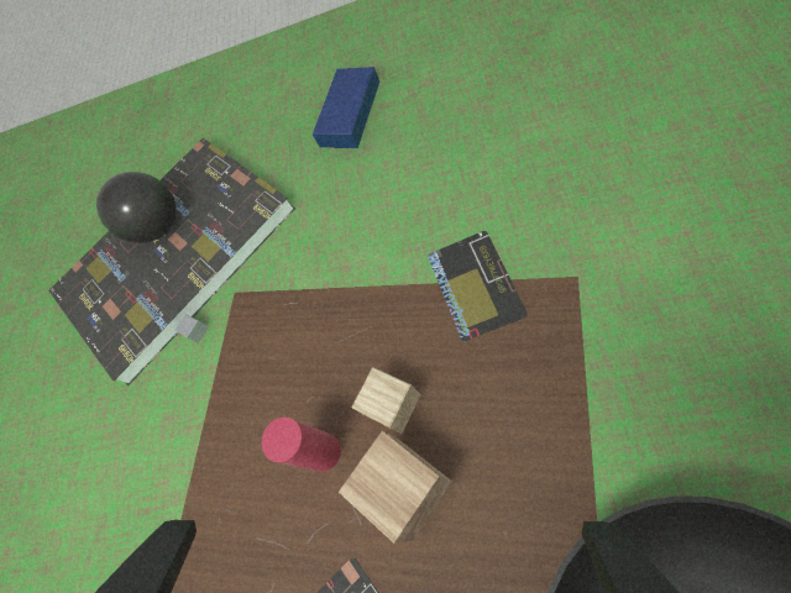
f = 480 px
Q1. For the spot at (540, 566), what's the left/right correction for the gripper (cm)? No need to be exact. Use signs: + is right.
A1. +9

Q2. The book vs. the cylinder — which is nearer the gripper?
A2. cylinder

Q3. What distance along the pointing axis separates the jaws from the block seen at (387, 399) (cm)? No need to be exact.
A3. 20

Q4. Sideways move to line up with the card seen at (476, 285), please. In cm, please. No need to be exact. Use signs: + is right.
A4. +7

Q5. How far is the fingertip position from the cube seen at (394, 488) (cm)? No need to be exact.
A5. 20

Q6. Quick check: the spot at (143, 519) or the spot at (120, 391), which is closer to the claw?
A6. spot at (143, 519)

